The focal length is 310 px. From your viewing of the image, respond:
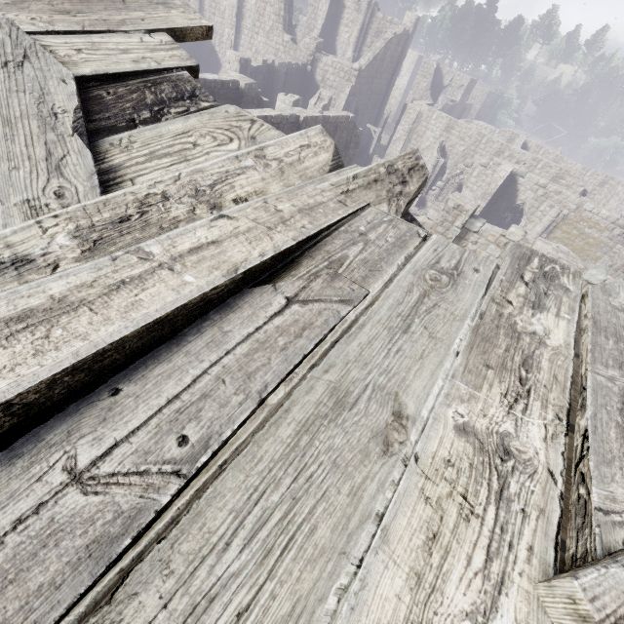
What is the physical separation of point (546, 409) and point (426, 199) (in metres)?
30.7

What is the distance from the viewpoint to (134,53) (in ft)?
9.81

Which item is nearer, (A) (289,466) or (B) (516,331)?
(A) (289,466)

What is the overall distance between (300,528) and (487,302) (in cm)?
179

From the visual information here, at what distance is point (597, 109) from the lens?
261 feet

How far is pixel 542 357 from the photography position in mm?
1794

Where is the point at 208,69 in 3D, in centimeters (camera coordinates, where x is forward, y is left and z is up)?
(3550, 1181, 2757)

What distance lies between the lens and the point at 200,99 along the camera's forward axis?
307cm

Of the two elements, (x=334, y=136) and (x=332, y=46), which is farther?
(x=332, y=46)

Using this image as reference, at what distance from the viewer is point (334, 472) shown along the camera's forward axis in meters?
1.22

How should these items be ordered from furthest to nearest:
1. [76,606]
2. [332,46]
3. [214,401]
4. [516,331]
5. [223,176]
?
[332,46], [223,176], [516,331], [214,401], [76,606]

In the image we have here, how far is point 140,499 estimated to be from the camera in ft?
3.34

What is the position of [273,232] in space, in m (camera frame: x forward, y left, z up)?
(2.11, 0.26, 0.54)

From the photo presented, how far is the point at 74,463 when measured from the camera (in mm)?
1061

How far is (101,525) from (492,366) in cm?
183

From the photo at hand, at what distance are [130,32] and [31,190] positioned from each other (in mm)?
2321

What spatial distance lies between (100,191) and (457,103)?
4946 centimetres

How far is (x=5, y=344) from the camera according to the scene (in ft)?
3.82

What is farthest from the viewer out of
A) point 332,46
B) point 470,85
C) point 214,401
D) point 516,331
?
point 470,85

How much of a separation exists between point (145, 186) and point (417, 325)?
2.14 m

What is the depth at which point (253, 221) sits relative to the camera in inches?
84.7

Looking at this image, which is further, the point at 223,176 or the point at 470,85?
the point at 470,85

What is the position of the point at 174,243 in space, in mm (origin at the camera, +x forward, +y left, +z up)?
(1824, 807, 402)
